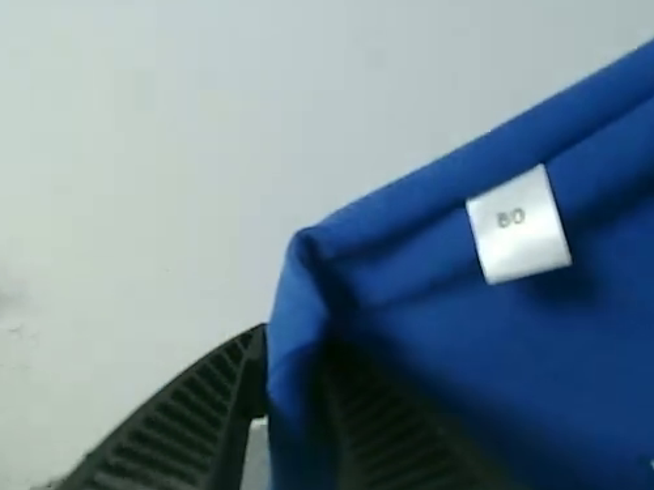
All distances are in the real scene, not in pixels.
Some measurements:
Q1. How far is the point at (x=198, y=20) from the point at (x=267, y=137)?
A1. ~96 millimeters

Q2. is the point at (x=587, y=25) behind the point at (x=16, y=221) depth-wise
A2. No.

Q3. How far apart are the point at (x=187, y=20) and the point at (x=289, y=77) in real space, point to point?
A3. roughly 81 millimeters

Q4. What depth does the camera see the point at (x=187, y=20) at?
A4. Around 412 millimeters.

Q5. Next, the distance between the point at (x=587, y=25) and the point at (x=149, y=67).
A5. Just about 310 millimeters.

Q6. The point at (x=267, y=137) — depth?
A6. Maybe 451 millimeters.

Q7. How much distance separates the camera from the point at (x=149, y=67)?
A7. Roughly 428 millimeters.

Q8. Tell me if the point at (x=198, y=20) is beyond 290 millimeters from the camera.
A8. Yes.

